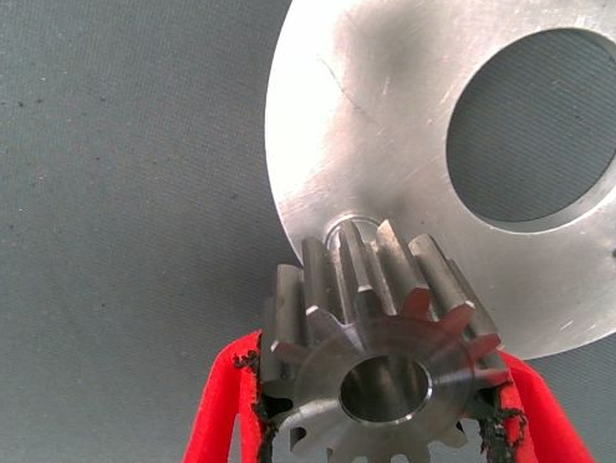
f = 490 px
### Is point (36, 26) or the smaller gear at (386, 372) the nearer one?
the smaller gear at (386, 372)

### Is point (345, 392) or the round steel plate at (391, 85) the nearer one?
point (345, 392)

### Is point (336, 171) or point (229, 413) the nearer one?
point (229, 413)

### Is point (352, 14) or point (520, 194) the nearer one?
point (352, 14)

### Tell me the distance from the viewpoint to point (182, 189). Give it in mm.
130mm

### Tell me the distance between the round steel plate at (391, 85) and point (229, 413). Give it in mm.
81mm

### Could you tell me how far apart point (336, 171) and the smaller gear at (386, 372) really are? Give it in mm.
57mm

